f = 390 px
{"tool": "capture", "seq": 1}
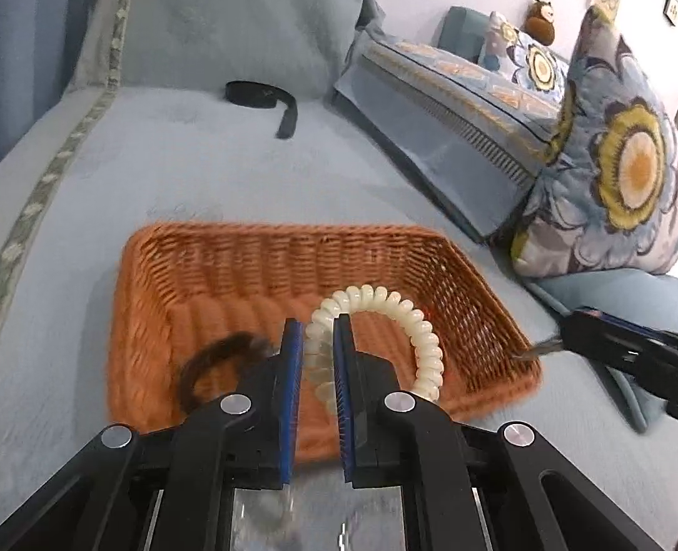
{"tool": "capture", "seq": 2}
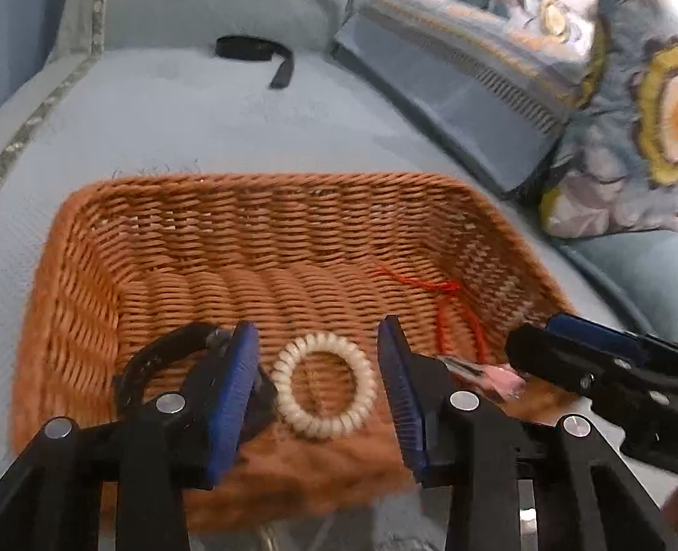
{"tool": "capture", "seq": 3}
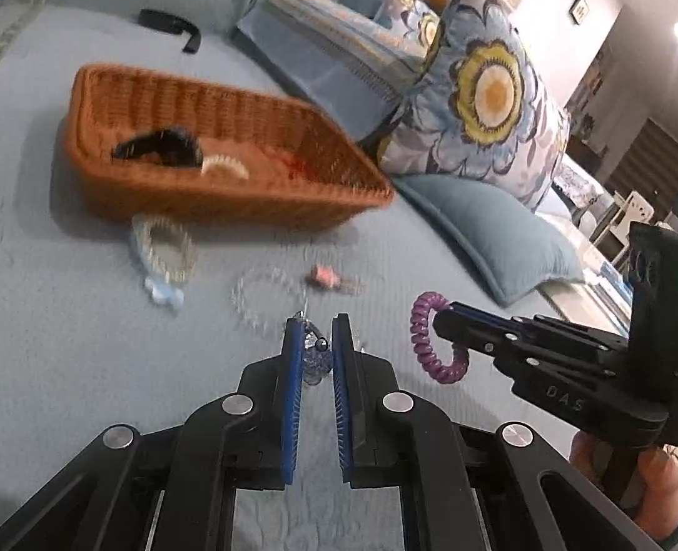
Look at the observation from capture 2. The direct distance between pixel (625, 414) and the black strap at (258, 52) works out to 89.2cm.
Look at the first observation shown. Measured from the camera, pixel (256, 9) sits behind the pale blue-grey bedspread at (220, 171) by 32.4cm.
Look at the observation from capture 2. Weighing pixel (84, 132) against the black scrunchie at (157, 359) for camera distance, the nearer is the black scrunchie at (157, 359).
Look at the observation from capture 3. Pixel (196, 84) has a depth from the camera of 34.0cm.
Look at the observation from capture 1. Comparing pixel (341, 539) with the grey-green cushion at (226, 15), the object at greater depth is the grey-green cushion at (226, 15).
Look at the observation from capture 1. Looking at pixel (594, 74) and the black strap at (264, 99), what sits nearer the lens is pixel (594, 74).
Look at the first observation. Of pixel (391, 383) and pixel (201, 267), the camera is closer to pixel (391, 383).
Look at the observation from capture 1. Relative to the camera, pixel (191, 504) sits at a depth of 5.2cm.
